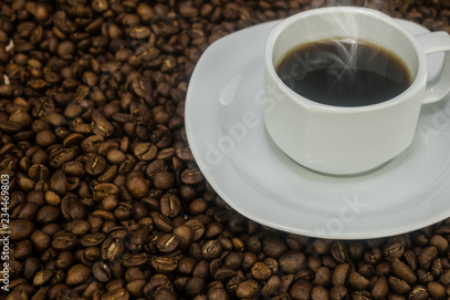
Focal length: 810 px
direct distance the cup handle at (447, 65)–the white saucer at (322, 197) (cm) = 8.7
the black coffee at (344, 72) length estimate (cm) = 6.5
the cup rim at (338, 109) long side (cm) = 7.0
